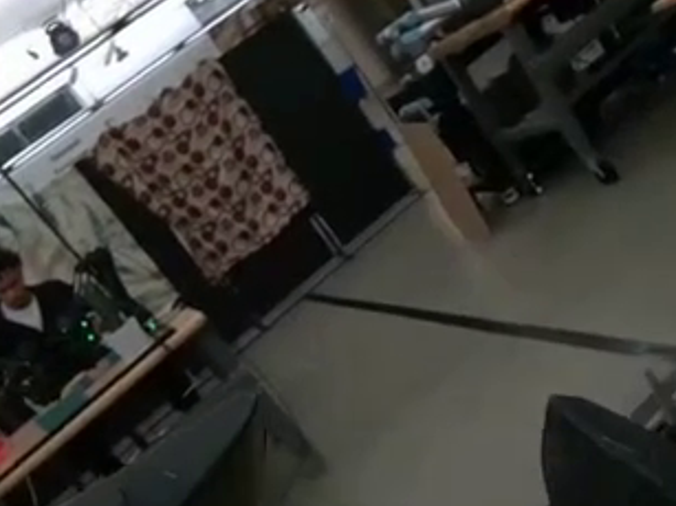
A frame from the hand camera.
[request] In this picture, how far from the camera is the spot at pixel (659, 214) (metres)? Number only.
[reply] 2.901
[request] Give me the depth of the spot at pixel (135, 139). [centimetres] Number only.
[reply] 513.9
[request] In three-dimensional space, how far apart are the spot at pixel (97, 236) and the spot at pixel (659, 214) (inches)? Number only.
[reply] 135.4
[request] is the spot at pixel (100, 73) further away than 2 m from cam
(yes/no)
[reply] Yes
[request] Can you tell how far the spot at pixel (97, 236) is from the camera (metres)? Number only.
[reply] 4.752
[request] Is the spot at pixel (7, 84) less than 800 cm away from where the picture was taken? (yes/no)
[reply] Yes
